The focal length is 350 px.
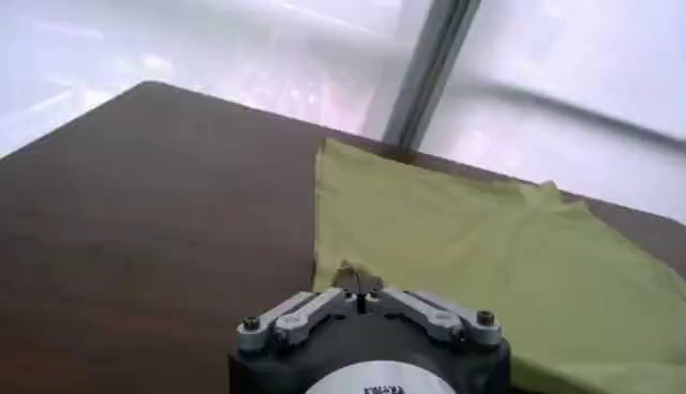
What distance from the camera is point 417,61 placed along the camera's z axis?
0.794m

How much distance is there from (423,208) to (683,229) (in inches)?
24.06

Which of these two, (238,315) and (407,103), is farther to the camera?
(407,103)

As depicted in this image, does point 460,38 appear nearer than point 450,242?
No

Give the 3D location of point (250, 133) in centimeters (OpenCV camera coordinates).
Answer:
(-14.6, -10.3, 56.9)

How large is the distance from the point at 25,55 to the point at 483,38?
0.978 m

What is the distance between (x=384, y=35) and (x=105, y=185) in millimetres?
616

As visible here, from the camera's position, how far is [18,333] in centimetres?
23.1

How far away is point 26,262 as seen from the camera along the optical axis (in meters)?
0.274

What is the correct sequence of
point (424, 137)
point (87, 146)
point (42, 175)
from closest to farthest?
point (42, 175)
point (87, 146)
point (424, 137)

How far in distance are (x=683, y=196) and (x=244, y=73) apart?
121.5cm

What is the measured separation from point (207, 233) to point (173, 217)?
4.1 cm

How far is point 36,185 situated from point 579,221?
75.8 cm

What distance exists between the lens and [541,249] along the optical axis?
1.620ft

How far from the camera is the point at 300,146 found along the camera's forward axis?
58.0 centimetres

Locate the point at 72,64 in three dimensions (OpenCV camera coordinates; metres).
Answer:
(-0.573, -0.284, 0.749)

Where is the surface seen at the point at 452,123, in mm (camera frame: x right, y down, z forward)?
(281, -185, 884)

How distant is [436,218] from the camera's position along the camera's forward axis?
48.9cm

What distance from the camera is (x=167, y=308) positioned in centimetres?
27.3

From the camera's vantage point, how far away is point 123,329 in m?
0.251

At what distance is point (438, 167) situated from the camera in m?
0.671

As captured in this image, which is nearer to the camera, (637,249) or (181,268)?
(181,268)

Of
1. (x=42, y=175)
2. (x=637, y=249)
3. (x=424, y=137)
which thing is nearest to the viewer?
(x=42, y=175)
